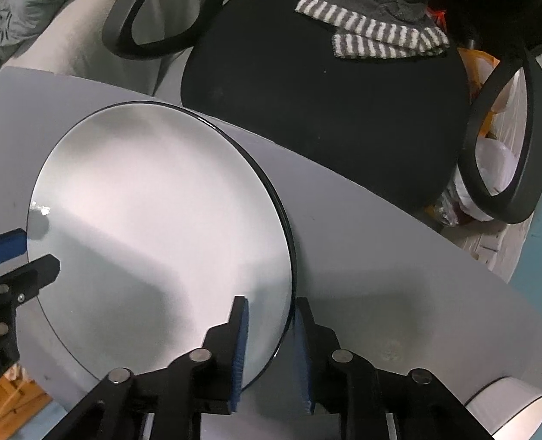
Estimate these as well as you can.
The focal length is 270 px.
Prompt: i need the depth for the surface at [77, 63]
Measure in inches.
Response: 18.6 in

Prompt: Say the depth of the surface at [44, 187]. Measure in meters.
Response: 0.119 m

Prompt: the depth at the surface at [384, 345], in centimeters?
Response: 15.9 cm

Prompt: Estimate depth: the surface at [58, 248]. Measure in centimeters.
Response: 13.2 cm

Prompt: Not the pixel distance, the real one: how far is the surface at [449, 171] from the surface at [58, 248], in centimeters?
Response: 48.3 cm

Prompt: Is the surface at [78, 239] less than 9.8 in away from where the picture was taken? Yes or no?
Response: yes

